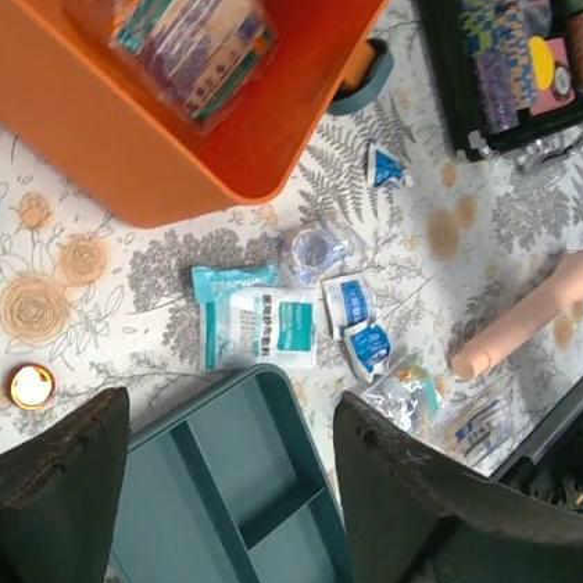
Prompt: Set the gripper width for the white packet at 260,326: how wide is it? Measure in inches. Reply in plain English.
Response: Close to 2.1 inches.

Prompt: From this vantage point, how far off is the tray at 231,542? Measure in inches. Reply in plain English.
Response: Estimated at 15.7 inches.

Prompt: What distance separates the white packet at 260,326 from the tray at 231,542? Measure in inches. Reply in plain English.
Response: That's roughly 5.8 inches.

